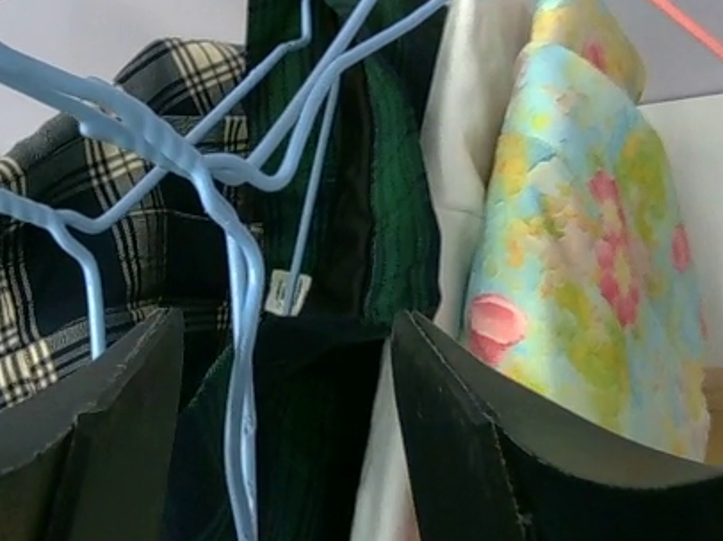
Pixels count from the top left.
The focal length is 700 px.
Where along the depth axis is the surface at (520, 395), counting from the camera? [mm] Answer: 97 mm
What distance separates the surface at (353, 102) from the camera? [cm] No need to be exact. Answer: 31 cm
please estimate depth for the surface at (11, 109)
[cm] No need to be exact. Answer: 89 cm
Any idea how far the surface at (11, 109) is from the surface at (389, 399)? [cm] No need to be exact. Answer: 83 cm
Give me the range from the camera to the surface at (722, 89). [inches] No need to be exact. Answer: 27 in
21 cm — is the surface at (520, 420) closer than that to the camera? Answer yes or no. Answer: yes
